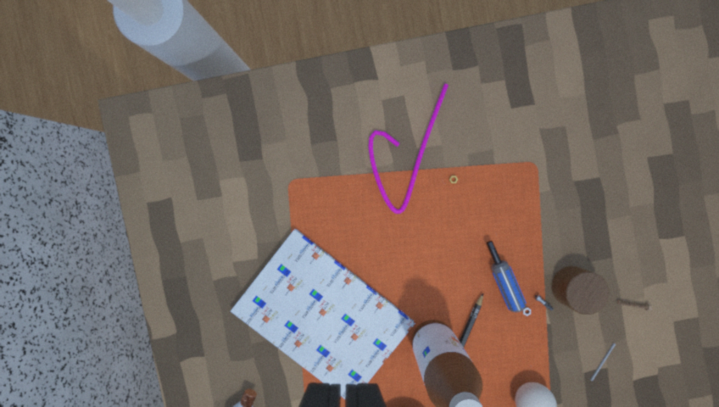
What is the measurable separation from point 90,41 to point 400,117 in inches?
47.80

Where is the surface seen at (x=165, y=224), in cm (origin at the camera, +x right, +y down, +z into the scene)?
(-26.3, 2.8, 53.2)

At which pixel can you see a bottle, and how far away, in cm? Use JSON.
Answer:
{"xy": [446, 366], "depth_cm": 40.7}

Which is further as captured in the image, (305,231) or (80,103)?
(80,103)

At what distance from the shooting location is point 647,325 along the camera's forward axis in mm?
537

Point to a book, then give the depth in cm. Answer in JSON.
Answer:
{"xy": [322, 315], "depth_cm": 52.4}

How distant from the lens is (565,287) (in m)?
0.498

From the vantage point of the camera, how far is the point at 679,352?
53.8 centimetres

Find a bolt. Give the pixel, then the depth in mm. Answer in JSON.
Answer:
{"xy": [543, 302], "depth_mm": 527}

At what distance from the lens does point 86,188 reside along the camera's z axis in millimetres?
660

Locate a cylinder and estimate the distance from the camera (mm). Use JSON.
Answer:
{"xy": [580, 290], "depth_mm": 495}

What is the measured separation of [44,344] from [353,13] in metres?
1.131

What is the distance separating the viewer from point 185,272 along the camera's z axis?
534 millimetres

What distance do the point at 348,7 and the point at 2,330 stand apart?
1150 mm

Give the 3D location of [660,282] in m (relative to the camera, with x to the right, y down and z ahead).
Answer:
(0.411, 0.108, 0.535)

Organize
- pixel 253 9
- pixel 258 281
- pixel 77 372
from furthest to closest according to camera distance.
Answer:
pixel 253 9 > pixel 77 372 > pixel 258 281

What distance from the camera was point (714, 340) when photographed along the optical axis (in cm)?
53.8

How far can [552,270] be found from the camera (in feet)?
1.752

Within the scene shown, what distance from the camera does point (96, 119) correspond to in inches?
49.03

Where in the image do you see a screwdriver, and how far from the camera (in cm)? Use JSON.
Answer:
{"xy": [506, 281], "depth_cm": 51.0}

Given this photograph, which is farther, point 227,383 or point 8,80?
point 8,80

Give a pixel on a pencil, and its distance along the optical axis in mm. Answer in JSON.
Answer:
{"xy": [470, 321], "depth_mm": 526}

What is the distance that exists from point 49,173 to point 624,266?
0.836 m
